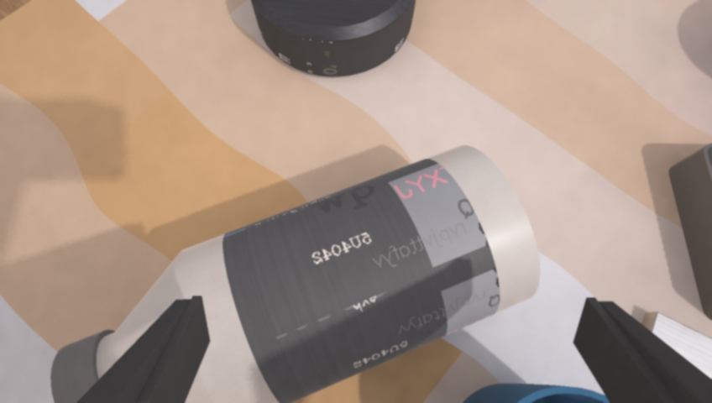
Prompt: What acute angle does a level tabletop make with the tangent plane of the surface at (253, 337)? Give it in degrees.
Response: 19

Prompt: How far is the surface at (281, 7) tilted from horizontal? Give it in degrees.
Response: 1

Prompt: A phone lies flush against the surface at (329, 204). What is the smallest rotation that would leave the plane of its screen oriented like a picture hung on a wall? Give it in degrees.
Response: 45

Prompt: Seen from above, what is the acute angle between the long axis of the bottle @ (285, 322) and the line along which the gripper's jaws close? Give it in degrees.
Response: 22

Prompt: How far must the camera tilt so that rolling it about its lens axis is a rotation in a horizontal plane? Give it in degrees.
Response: 20

